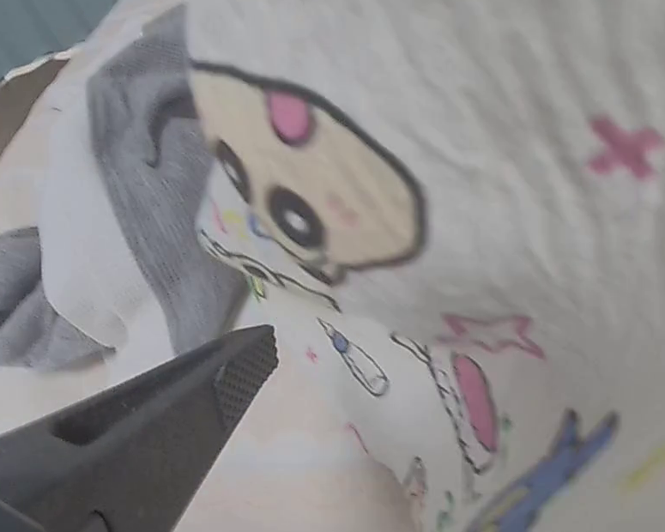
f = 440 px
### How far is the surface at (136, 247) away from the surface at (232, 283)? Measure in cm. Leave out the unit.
5.8

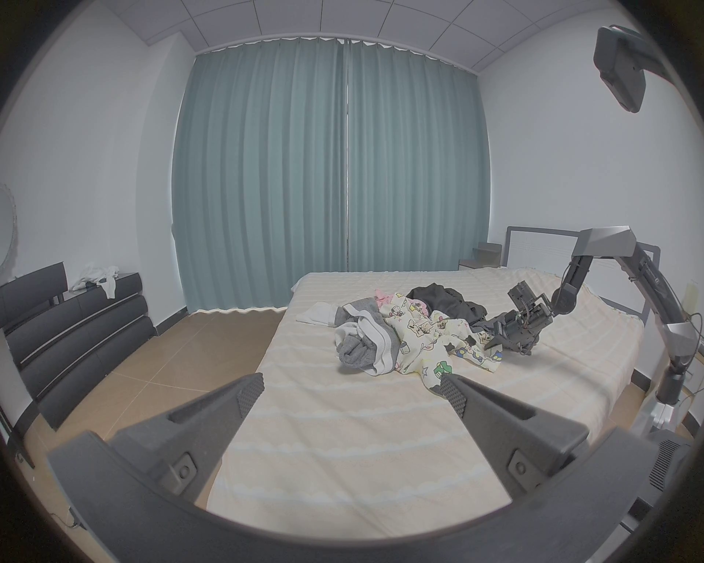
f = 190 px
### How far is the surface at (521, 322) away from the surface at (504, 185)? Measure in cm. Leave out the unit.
205.5

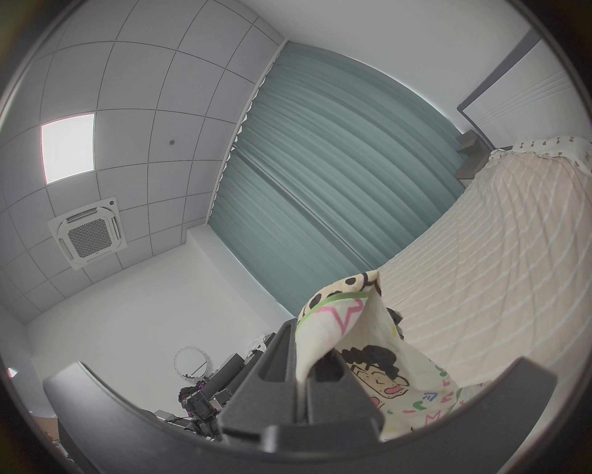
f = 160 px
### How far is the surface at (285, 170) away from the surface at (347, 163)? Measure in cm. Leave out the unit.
75.5

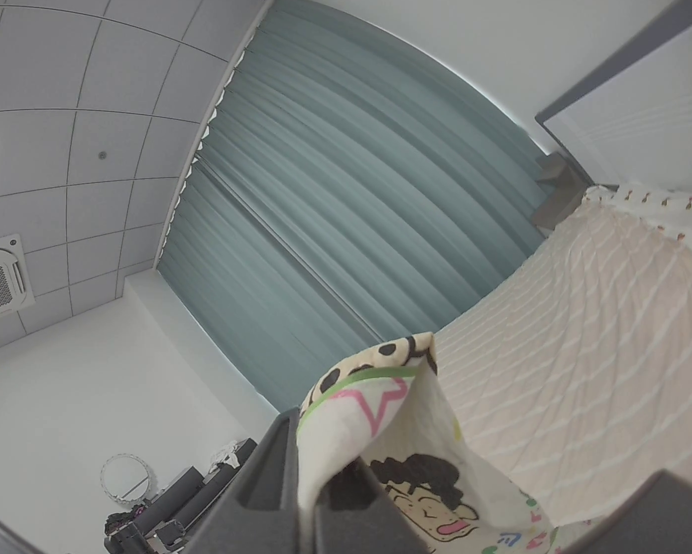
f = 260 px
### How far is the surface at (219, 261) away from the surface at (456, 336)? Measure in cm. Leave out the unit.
219.0

